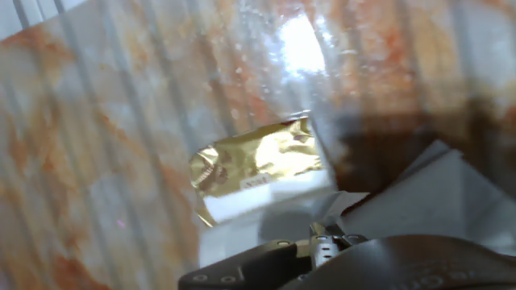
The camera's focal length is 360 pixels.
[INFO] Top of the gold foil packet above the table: 0.065 m
